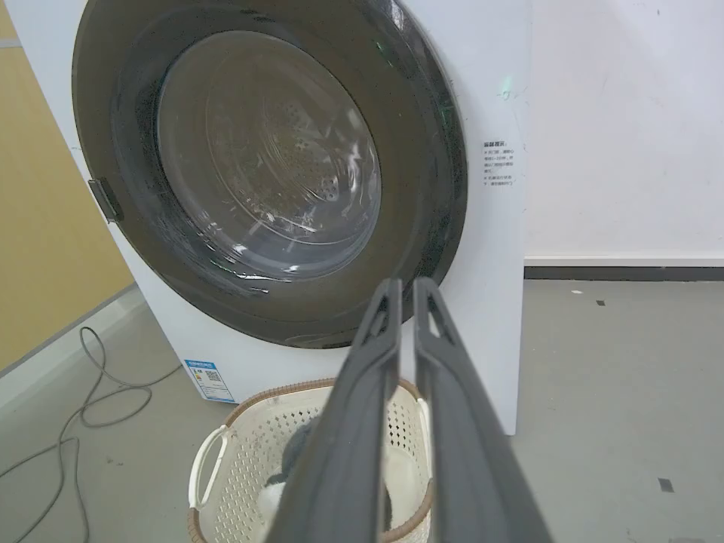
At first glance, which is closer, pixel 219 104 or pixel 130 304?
pixel 219 104

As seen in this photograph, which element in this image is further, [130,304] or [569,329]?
[130,304]

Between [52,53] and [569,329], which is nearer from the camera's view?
[52,53]

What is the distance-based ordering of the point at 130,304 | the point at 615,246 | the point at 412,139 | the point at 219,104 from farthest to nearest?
the point at 130,304, the point at 615,246, the point at 219,104, the point at 412,139

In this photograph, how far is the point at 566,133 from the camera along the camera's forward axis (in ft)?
2.546

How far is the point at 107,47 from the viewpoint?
41.1cm

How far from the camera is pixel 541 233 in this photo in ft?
2.974

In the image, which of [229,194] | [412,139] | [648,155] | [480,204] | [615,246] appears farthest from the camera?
[615,246]

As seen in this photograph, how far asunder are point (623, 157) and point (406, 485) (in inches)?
31.56

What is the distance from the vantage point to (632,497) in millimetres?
485

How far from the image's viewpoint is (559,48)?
0.705 m

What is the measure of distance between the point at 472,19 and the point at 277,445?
64.1cm

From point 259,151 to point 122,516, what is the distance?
63.7cm

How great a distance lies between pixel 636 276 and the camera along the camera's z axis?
2.879 feet

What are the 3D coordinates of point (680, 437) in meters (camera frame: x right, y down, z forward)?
(0.518, 0.272, 0.538)

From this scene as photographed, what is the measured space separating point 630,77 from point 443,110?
25.74 inches

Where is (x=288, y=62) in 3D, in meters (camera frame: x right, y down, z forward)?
(-0.079, -0.227, 0.406)

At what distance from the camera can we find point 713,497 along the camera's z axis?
1.490 ft

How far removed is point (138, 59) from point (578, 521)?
802mm

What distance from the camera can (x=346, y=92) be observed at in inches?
15.84

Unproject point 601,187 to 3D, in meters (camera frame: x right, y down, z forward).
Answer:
(0.559, -0.198, 0.804)

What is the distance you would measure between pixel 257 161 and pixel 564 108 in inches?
25.93

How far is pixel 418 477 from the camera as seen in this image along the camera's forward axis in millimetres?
541
